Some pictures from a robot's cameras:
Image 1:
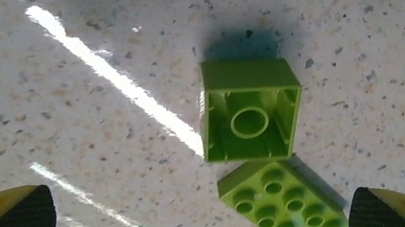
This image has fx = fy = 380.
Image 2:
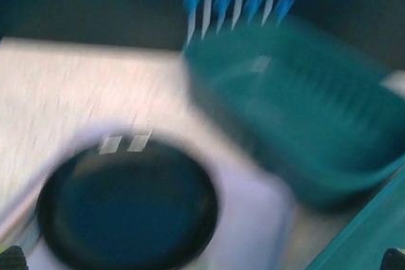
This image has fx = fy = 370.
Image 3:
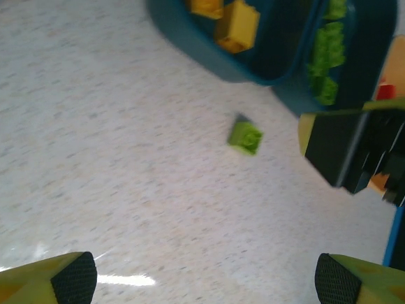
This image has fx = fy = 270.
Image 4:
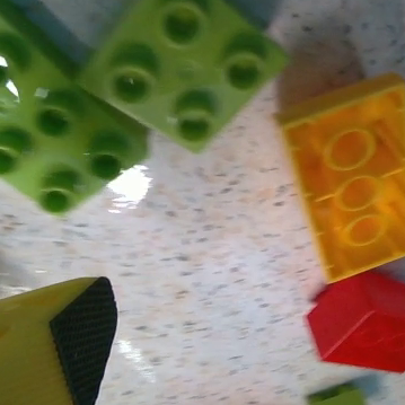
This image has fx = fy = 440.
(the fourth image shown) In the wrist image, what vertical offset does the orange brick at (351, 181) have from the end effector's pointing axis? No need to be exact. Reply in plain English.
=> Estimate: 1 cm up.
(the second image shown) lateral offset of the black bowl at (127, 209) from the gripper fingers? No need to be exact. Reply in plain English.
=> Best guess: 6 cm to the left.
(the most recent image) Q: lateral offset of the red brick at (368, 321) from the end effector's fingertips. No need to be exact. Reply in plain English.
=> About 3 cm to the right.
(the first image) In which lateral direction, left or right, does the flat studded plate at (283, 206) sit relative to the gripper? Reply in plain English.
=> Right, no doubt.
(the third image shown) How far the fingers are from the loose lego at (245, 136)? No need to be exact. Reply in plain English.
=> Approximately 24 cm.
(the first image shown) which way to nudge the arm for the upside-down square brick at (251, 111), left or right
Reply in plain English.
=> Pretty sure it's right.
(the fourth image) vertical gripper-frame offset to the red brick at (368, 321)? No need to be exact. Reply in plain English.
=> Move 6 cm down.
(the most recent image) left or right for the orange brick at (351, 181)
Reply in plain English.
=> Going by the photo, right.
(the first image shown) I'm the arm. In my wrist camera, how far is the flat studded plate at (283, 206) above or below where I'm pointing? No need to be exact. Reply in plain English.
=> 6 cm down.
